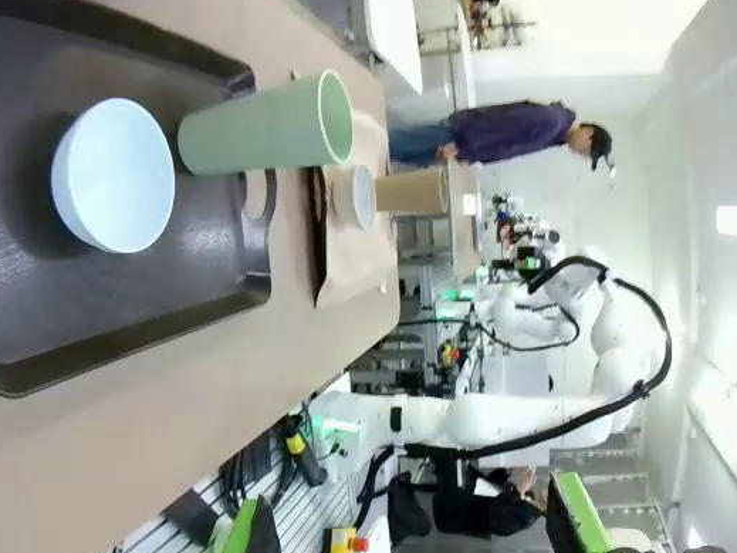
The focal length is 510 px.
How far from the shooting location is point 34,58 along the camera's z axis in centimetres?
31.4

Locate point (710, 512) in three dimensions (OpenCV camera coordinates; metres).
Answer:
(2.778, 1.847, 3.194)

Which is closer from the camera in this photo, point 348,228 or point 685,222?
point 348,228

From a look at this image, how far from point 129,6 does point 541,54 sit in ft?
16.88

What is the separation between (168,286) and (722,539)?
4260mm

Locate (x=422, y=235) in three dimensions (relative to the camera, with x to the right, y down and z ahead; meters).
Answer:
(0.454, -0.350, 4.322)

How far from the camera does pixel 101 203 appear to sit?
1.124ft

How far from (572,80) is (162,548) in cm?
529.5

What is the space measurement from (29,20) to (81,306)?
237mm

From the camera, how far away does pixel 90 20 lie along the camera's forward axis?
0.36 metres

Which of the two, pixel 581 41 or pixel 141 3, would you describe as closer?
pixel 141 3

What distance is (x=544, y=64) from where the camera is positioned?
4.72 m

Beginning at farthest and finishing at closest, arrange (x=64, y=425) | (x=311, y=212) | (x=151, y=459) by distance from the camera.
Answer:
(x=311, y=212), (x=151, y=459), (x=64, y=425)

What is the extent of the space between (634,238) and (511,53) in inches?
92.68

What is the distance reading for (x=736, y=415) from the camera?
3.05 metres

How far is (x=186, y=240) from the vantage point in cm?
54.1

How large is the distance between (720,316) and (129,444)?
168.25 inches

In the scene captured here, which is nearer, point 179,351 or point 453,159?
point 179,351

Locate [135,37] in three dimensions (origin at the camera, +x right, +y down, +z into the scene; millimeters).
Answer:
(-222, -233, 426)

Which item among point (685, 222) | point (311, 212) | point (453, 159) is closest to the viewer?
point (311, 212)

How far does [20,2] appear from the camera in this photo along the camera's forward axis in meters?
0.28

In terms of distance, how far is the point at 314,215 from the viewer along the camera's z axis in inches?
34.66

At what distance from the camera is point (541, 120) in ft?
8.67
